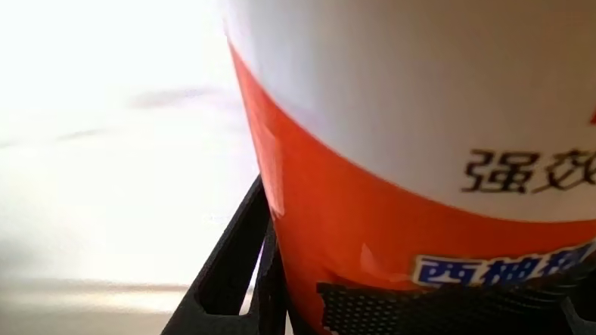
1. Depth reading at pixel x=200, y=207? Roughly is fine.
48 cm
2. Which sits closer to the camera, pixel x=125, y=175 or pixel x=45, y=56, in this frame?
Pixel x=45, y=56
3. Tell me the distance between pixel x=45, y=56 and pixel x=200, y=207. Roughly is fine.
18 cm
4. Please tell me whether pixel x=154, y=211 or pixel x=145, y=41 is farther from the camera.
Pixel x=154, y=211
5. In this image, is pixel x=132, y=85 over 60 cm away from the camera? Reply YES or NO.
NO
